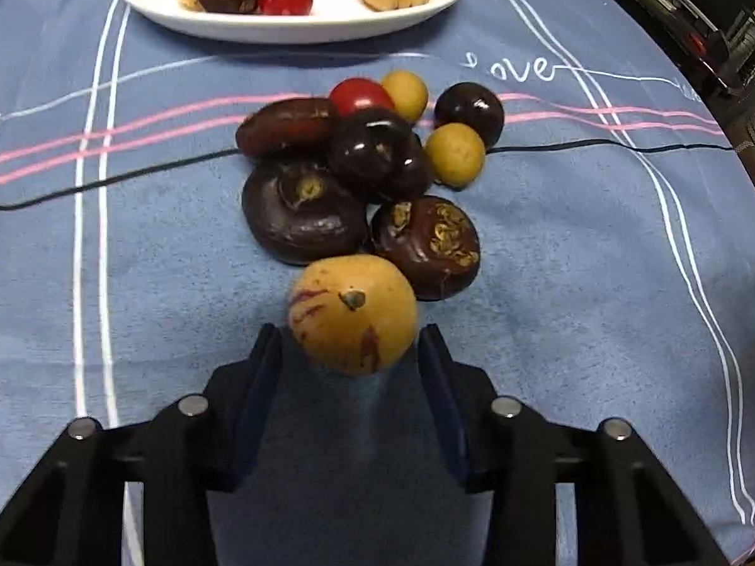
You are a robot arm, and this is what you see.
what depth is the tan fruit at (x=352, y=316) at Around 112 millimeters.
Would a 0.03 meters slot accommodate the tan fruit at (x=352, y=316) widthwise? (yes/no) no
